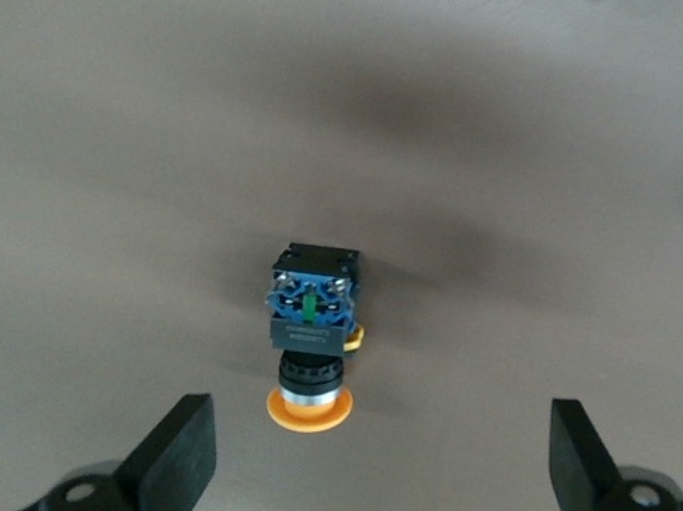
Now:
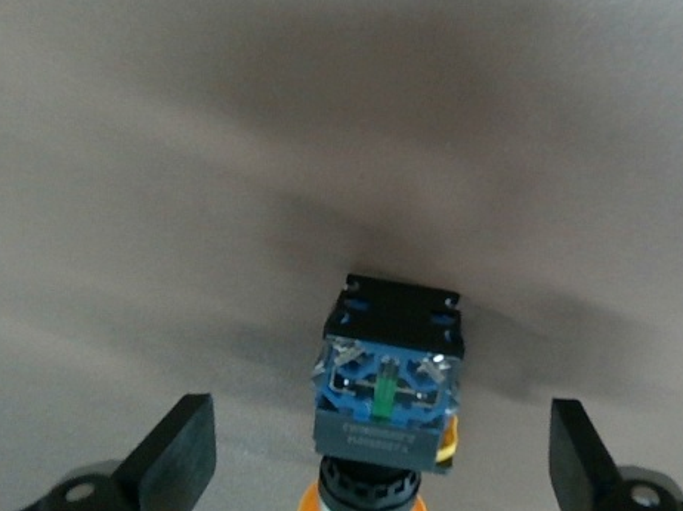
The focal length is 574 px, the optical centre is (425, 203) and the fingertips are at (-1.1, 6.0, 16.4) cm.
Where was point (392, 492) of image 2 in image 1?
[321, 372]
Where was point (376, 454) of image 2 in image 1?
[308, 345]
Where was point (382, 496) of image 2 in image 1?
[314, 375]
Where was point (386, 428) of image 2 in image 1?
[312, 327]
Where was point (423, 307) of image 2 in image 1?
[334, 256]
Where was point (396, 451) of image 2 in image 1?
[319, 342]
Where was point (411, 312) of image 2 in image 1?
[326, 258]
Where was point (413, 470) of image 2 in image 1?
[337, 357]
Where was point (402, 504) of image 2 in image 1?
[330, 381]
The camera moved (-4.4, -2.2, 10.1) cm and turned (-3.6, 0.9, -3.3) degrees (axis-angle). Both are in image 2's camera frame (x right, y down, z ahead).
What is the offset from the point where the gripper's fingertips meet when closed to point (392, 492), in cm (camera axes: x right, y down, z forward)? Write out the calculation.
Same point in image 1: (321, 372)
Lens distortion: small
Corrected for the turn = (321, 372) rotated by (3.6, -0.9, 3.3) degrees = (305, 328)
Parallax in y = 328 - 492 = -164 px
Pixels from centre = 328 - 203 = 125 px
Depth = (focal length * move down - pixels from centre * move ahead) / parallax = (574 * (-2.2) - 125 * 10.1) / (-164) = (-1262.8 - 1262.5) / (-164) = -2525.3 / (-164) = 15.4 cm
Right of the camera = (x - centre x) * depth / focal length = (392 - 425) * 15.4 / 574 = -0.9 cm
Down from the camera = (y - centre y) * depth / focal length = (492 - 203) * 15.4 / 574 = 7.8 cm
From the fingertips = (right, down, depth) - fingertips = (-0.9, 7.8, 15.4) - (-1.1, 6.0, 16.4) = (0.2, 1.8, -1.0) cm
Would the fingertips close on that exact spot? maybe
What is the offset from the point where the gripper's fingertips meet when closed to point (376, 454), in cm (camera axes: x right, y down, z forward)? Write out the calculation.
Same point in image 1: (308, 345)
Lens distortion: small
Corrected for the turn = (308, 345) rotated by (3.6, -0.9, 3.3) degrees = (293, 301)
Parallax in y = 301 - 454 = -153 px
Pixels from centre = 301 - 203 = 98 px
Depth = (focal length * move down - pixels from centre * move ahead) / parallax = (574 * (-2.2) - 98 * 10.1) / (-153) = (-1262.8 - 989.8) / (-153) = -2252.6 / (-153) = 14.7 cm
Right of the camera = (x - centre x) * depth / focal length = (376 - 425) * 14.7 / 574 = -1.3 cm
Down from the camera = (y - centre y) * depth / focal length = (454 - 203) * 14.7 / 574 = 6.4 cm
From the fingertips = (right, down, depth) - fingertips = (-1.3, 6.4, 14.7) - (-1.1, 6.0, 16.4) = (-0.2, 0.4, -1.7) cm
Would the fingertips close on that exact spot? yes
